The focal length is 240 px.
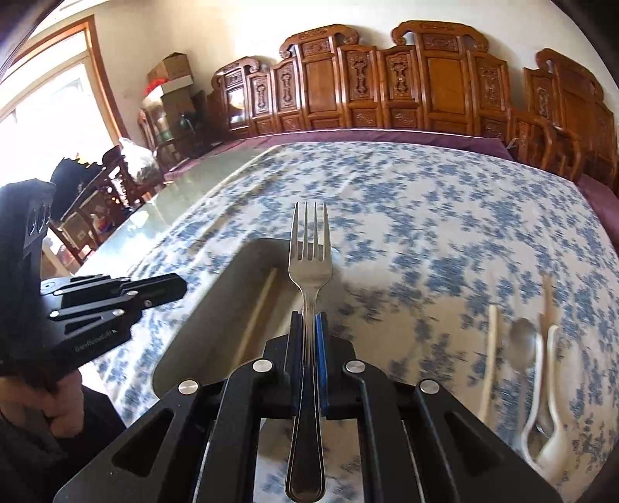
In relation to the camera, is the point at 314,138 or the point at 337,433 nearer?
the point at 337,433

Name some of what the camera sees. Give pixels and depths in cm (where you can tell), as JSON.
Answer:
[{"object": "white chopstick", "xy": [489, 360], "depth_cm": 16.1}, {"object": "steel fork", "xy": [311, 273], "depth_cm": 14.8}, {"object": "metal tray", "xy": [217, 306], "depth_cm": 24.6}, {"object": "metal spoon", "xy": [524, 344]}, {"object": "wooden chopstick", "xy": [548, 302]}, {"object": "blue-flowered tablecloth", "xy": [426, 217], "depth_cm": 32.5}]

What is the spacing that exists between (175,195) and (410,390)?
0.80m

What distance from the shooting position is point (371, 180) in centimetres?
43.8

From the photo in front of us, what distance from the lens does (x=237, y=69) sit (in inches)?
49.97

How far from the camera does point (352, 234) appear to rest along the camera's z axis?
0.33 meters

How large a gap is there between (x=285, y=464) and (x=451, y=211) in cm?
39.3

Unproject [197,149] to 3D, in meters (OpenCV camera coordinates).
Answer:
(-0.874, -0.885, 1.596)

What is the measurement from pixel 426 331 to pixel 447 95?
121.8 cm

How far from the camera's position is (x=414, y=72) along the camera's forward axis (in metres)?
0.83

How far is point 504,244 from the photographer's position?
25.0cm

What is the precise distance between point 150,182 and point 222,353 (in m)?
1.81

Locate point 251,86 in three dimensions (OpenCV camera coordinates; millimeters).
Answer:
(-400, -1237, 1321)

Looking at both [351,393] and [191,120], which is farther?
[191,120]

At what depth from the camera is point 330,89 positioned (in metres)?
1.11

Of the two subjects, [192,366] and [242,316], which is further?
[242,316]

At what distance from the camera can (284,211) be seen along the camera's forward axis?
0.41 metres

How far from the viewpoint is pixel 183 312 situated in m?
0.29
